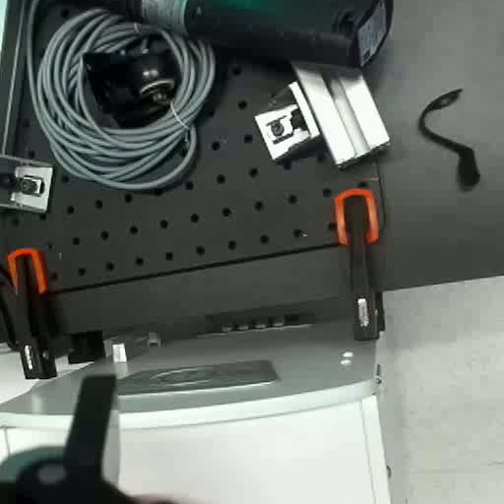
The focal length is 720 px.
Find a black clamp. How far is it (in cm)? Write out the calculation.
Pixel: (352, 202)
Edges: (353, 189), (372, 340)
Apparent span = √((372 − 353)² + (340 − 189)²) = 152 px
Real span ≈ 11.0 cm
Depth = focal length × real span ÷ apparent span = 720 × 11.0 ÷ 152 = 52.1 cm
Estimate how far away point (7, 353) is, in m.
0.926
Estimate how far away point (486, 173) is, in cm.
51.4
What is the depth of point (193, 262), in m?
0.566
